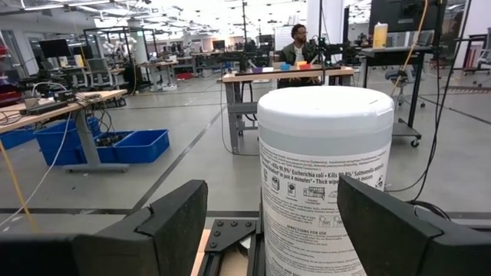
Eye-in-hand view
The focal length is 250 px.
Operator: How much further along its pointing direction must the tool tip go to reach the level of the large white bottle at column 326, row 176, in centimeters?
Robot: About 5.6 centimetres
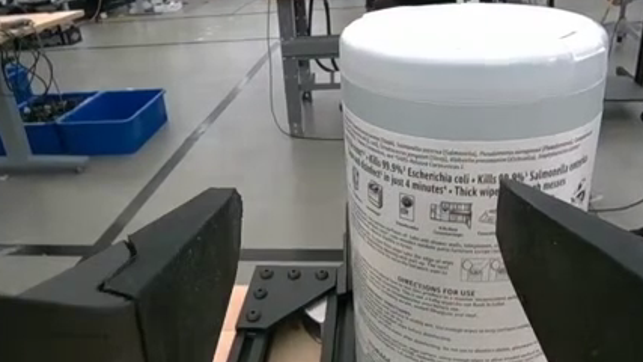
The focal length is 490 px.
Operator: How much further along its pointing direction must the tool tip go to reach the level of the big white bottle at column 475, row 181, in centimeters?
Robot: About 5.6 centimetres
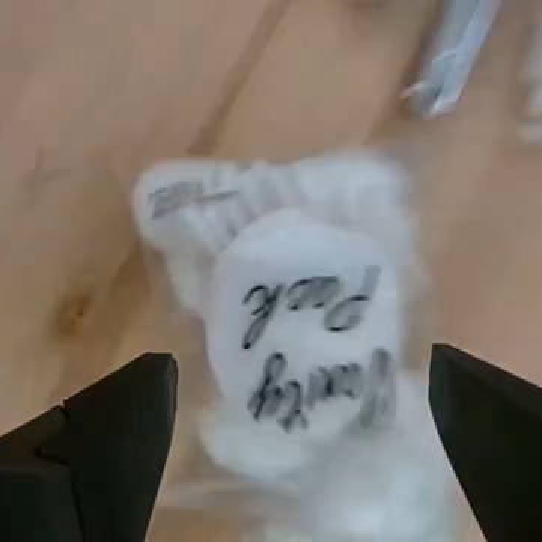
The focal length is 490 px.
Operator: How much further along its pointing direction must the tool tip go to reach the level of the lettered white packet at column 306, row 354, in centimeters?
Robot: About 1.4 centimetres
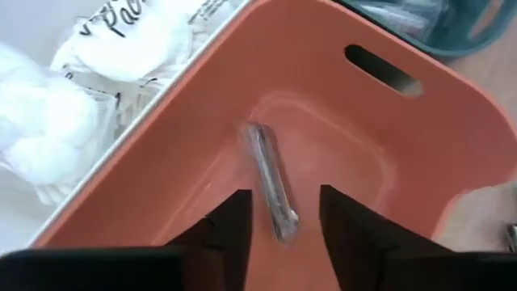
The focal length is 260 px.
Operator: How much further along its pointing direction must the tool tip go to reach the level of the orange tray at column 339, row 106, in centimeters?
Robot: About 8.6 centimetres
